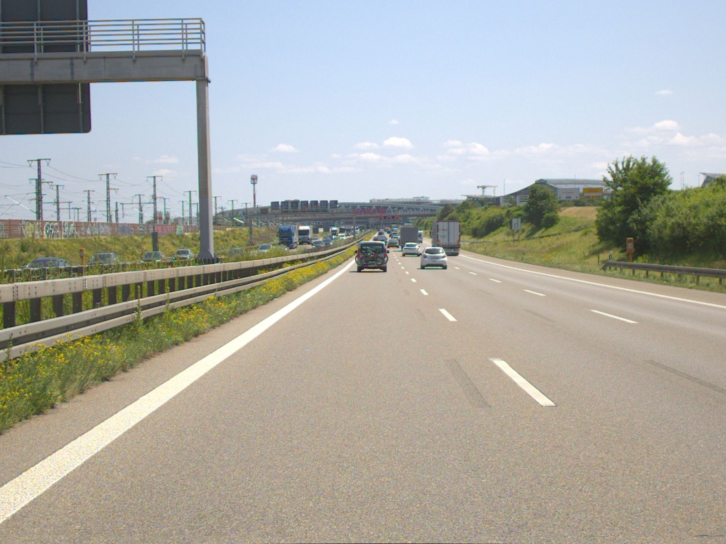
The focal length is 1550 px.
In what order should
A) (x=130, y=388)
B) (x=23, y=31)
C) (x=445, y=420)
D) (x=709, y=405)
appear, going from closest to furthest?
1. (x=445, y=420)
2. (x=709, y=405)
3. (x=130, y=388)
4. (x=23, y=31)

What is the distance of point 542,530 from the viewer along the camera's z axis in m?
8.49

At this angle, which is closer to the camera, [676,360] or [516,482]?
[516,482]

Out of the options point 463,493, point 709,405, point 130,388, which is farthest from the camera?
point 130,388

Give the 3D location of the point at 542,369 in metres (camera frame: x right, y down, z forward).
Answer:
(2.31, 1.24, 19.95)

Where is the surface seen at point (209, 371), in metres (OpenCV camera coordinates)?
(-1.91, 1.23, 19.41)

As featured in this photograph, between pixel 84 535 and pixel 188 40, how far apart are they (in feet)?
132

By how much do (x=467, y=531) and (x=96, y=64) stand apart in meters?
40.8

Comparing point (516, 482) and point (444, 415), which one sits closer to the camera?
point (516, 482)

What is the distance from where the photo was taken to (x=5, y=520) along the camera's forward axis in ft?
29.0

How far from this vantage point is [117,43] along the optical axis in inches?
1912

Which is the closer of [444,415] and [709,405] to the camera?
[444,415]

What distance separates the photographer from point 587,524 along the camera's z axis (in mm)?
8783

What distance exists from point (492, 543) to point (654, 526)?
1045 mm

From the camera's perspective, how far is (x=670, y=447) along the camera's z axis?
1223 cm

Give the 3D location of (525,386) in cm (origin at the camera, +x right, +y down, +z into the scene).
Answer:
(183, 129, 1757)

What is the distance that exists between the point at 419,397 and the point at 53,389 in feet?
13.0

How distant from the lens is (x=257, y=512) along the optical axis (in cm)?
913

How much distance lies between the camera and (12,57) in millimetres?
47666

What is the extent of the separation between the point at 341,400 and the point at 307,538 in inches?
299

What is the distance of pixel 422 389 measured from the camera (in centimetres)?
1723

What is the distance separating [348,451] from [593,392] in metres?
5.63

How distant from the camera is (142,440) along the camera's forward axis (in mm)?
12383
